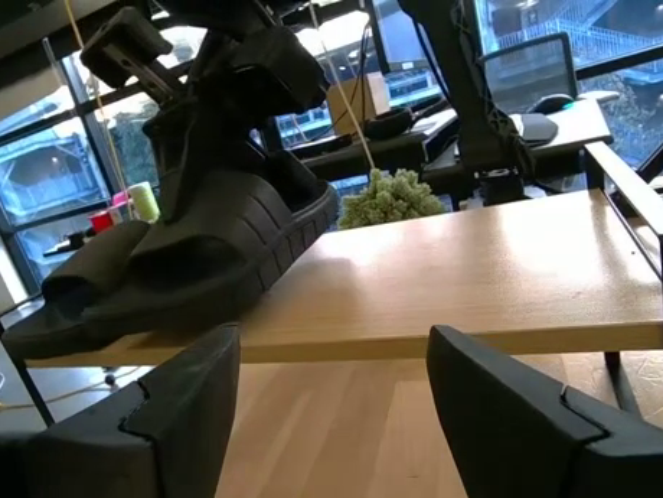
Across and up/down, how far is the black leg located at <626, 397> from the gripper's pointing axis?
right 23.2 cm / down 15.2 cm
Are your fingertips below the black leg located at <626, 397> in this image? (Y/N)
N
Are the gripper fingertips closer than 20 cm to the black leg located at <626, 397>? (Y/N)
N
